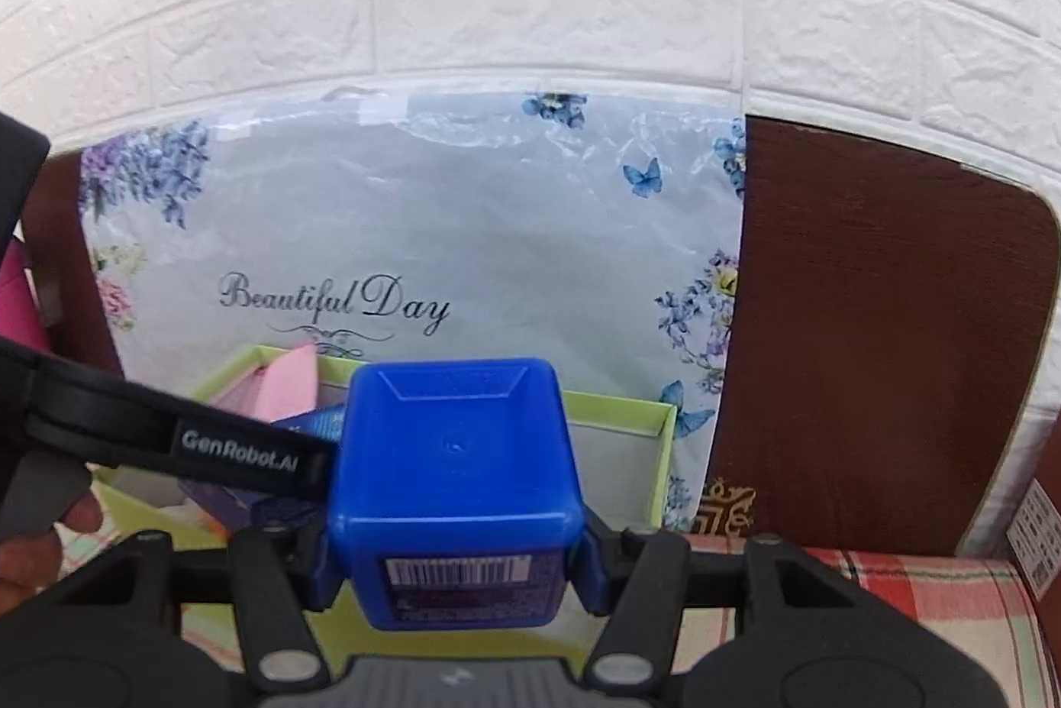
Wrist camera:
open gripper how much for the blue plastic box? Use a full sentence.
From the image, the width of the blue plastic box is estimated at 4.8 cm.

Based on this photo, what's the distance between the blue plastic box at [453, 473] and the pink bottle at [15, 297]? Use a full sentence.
The distance from the blue plastic box to the pink bottle is 53.9 cm.

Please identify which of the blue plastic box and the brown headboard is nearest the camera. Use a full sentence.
Of the blue plastic box and the brown headboard, nearest the camera position is the blue plastic box.

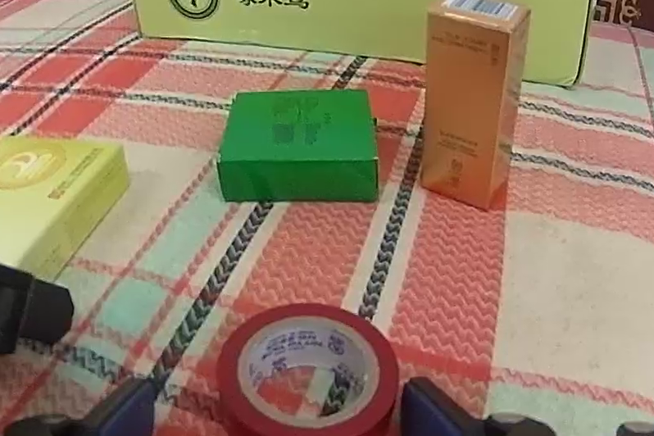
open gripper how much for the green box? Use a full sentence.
From the image, the width of the green box is estimated at 6.0 cm.

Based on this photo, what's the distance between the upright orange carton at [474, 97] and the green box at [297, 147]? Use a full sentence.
The distance from the upright orange carton to the green box is 6.8 cm.

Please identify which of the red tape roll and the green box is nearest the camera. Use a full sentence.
Of the red tape roll and the green box, nearest the camera position is the red tape roll.

